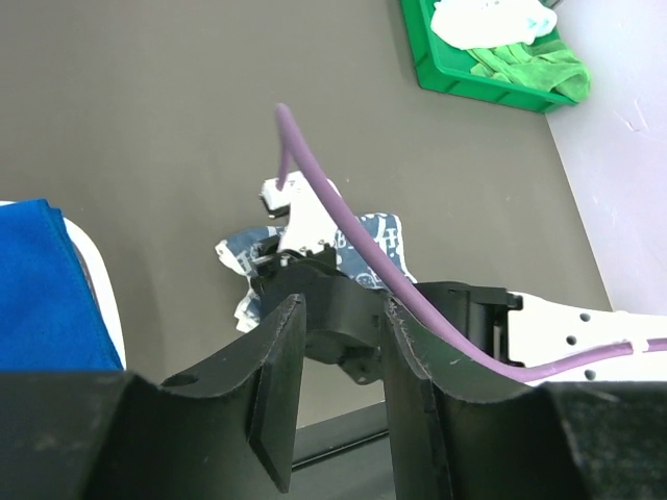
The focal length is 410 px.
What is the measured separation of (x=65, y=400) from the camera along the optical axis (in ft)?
0.108

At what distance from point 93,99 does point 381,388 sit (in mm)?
483

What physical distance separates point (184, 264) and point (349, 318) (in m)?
0.275

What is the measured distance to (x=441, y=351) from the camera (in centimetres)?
9.1

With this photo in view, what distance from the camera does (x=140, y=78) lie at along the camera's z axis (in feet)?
1.590

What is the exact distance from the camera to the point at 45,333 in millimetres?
308

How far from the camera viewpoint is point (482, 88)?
2.353 feet

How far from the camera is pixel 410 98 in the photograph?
2.235ft

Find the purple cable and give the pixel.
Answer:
(344, 224)

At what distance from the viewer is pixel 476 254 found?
0.651m

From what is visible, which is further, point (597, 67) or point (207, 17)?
point (597, 67)

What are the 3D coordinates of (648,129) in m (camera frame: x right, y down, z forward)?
(0.571, -0.223, 0.741)

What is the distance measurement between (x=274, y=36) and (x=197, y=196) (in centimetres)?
28.3

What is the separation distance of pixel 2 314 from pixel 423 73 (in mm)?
652

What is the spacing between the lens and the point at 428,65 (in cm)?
66.6

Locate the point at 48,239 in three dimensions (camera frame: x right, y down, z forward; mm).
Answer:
(-228, -9, 315)

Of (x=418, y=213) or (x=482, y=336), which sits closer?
(x=482, y=336)

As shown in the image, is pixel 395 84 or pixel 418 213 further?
pixel 395 84
